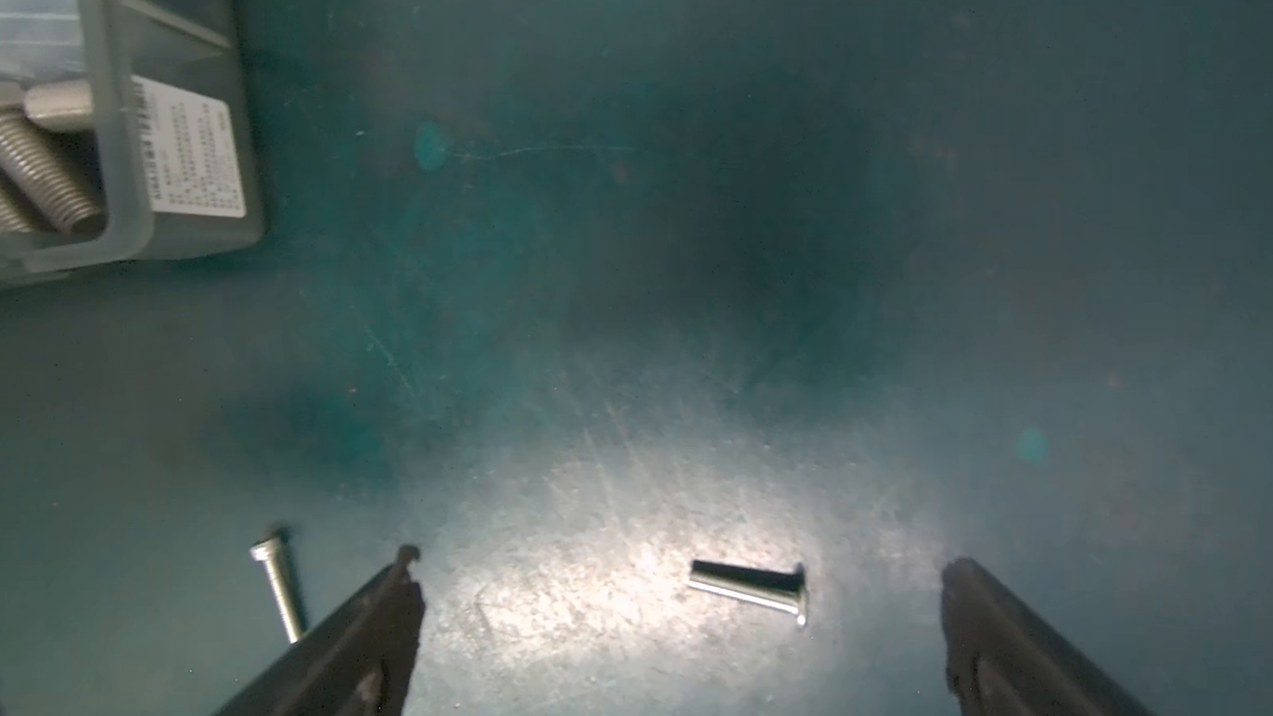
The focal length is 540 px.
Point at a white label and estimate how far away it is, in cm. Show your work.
Pixel: (186, 121)
Edges: (142, 154), (233, 139)
Apparent size = sqrt((233 - 142)**2 + (154 - 139)**2) = 92 px
Real size ~ 2.6 cm
Distance = focal length * real size / apparent size = 540 * 2.6 / 92 = 15.3 cm
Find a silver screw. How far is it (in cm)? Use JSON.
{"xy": [271, 548], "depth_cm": 19.1}
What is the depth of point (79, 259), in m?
0.144
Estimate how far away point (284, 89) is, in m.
0.188
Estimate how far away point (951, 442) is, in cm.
16.6
